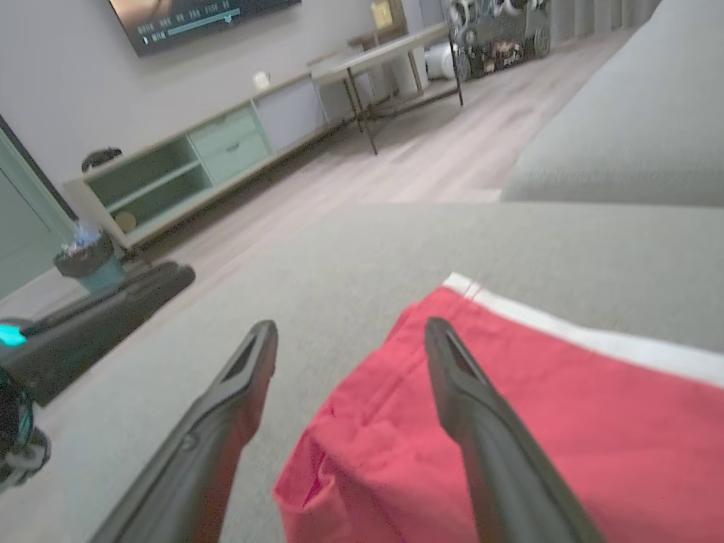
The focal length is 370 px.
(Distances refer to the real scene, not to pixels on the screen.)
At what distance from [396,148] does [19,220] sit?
2301 mm

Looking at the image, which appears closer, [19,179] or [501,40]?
[19,179]

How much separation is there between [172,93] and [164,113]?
0.12 metres

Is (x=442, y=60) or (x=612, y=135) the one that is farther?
(x=442, y=60)

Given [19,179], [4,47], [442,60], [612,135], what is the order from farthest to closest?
[442,60], [19,179], [4,47], [612,135]

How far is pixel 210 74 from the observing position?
2.34 metres

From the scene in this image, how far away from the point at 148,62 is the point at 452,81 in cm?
218.5

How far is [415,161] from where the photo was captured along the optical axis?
5.929 ft

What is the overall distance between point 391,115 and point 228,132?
3.266ft

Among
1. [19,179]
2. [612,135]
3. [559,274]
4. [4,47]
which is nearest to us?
[559,274]

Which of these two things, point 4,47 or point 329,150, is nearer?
point 4,47

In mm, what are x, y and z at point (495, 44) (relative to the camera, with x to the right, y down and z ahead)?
(980, -1666, 2876)

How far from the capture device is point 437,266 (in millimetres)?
340

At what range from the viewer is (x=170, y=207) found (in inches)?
82.00

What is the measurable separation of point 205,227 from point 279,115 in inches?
32.91

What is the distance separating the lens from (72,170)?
1.95m

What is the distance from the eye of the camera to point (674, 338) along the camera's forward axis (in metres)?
0.20

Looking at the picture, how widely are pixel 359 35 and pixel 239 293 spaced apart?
323.5 centimetres

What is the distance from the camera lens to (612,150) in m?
0.49

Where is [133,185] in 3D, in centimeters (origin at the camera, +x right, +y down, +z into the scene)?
(-120.5, -45.6, 194.3)

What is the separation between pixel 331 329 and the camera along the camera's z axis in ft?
1.03

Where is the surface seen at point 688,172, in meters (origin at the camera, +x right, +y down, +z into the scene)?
(0.355, -0.108, 0.416)

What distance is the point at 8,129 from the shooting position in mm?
1766
